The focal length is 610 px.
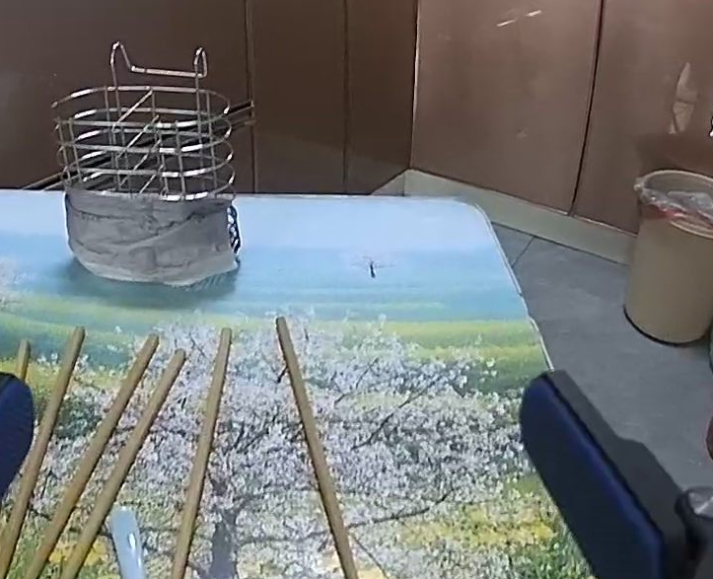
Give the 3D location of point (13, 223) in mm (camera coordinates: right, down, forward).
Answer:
(-340, -58, 531)

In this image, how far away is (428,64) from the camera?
1374 mm

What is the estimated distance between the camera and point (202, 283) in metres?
0.475

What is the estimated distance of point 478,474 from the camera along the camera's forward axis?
1.089 feet

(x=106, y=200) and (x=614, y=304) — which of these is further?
(x=614, y=304)

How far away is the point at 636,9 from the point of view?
3.430 ft

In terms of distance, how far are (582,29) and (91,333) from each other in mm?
1140

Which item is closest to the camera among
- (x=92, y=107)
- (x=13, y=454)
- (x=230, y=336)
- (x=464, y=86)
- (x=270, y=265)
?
(x=13, y=454)

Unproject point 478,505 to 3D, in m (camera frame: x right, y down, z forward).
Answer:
(0.069, 0.119, 0.315)

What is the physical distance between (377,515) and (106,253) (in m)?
0.278

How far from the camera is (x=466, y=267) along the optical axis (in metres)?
0.509

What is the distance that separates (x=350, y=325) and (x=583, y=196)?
1.055 m

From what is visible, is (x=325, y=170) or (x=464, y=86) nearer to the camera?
(x=325, y=170)

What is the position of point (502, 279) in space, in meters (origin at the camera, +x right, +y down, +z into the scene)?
(0.122, -0.006, 0.496)

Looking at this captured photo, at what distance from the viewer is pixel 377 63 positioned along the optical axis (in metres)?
1.244

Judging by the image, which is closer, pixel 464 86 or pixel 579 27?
pixel 579 27

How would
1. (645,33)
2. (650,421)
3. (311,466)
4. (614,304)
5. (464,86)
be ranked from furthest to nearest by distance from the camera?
(464,86)
(614,304)
(645,33)
(650,421)
(311,466)

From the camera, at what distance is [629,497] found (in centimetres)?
8.0

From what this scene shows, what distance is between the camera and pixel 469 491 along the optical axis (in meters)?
0.322

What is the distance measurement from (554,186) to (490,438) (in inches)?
43.98

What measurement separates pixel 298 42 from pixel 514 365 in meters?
0.793

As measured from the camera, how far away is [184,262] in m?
0.446

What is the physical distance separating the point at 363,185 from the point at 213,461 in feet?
3.616
